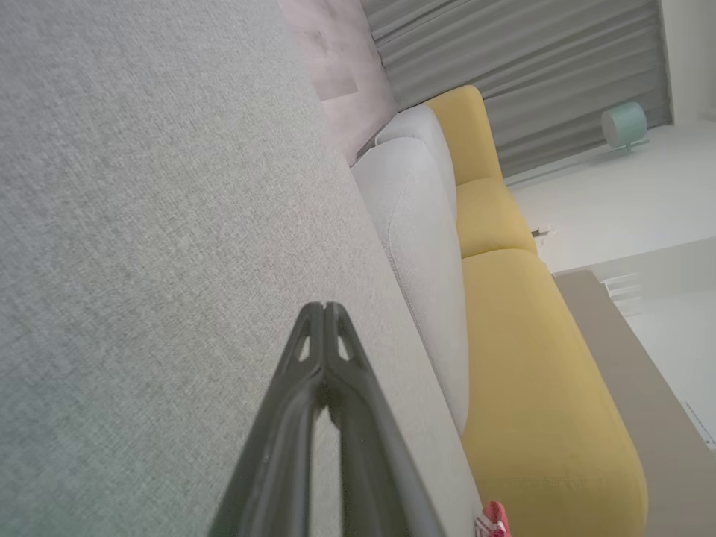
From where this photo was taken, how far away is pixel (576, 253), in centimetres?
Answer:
202 cm
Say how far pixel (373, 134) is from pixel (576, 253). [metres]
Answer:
1.32 m
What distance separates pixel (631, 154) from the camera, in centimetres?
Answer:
298 cm
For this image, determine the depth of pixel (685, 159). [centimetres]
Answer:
252 cm
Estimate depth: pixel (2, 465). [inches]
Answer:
3 in
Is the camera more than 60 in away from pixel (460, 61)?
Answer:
yes
